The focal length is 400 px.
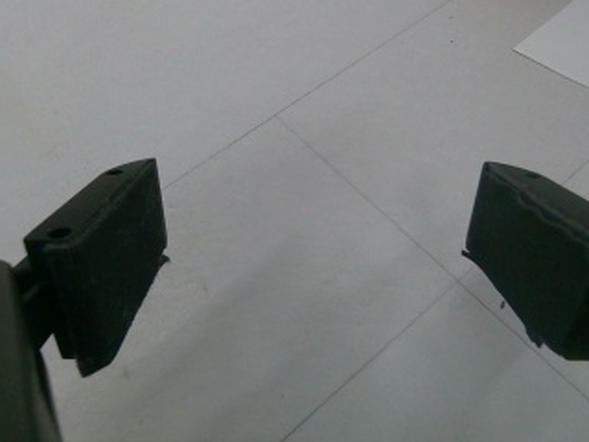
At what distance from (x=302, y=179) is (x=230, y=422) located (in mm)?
80

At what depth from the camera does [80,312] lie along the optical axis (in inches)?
2.66

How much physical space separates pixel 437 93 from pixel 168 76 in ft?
0.38

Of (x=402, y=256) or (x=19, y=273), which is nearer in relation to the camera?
(x=19, y=273)

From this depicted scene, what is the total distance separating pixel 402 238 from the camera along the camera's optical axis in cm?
12.8

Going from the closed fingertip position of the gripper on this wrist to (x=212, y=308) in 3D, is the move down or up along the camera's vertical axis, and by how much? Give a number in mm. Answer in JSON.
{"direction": "down", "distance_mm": 31}

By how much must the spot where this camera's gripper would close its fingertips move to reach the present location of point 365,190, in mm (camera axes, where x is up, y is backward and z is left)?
(6, -31, -21)

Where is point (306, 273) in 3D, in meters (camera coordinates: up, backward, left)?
(-0.016, -0.126, -0.004)

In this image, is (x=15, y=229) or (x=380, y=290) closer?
(x=380, y=290)

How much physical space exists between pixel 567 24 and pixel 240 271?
17.1 centimetres

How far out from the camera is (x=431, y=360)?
110 millimetres

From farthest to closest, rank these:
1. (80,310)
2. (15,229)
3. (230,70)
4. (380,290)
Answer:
(230,70), (15,229), (380,290), (80,310)

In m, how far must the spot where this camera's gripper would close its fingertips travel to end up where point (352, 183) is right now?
0.04

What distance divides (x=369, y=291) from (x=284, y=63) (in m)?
0.11

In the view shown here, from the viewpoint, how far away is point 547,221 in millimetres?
73

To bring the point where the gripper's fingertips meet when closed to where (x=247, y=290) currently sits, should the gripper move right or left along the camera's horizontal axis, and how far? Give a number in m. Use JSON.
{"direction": "left", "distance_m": 0.018}

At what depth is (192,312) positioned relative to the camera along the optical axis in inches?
4.83

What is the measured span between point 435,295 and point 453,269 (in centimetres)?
1.1

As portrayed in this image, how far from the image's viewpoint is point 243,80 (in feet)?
0.56

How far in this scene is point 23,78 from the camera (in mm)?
185

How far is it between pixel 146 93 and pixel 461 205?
0.14 meters

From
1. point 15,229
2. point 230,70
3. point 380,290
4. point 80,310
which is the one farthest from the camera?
point 230,70

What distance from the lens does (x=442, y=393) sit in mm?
106

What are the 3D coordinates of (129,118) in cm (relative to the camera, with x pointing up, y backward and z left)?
(4.3, -16.6, 6.9)

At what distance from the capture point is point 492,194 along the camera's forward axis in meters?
0.09

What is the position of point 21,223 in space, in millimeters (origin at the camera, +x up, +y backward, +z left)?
(-1, -144, 100)

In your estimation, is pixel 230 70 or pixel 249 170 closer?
pixel 249 170
